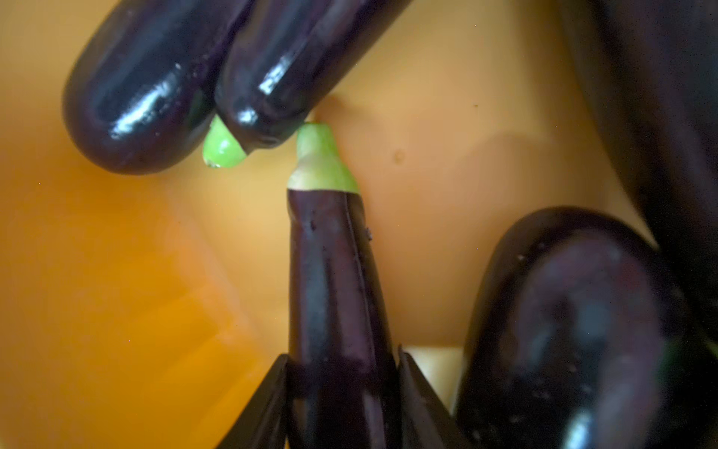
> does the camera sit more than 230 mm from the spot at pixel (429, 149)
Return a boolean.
false
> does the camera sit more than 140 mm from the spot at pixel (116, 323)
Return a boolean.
false
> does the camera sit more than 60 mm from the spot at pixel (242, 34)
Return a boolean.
true
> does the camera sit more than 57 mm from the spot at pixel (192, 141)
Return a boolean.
true
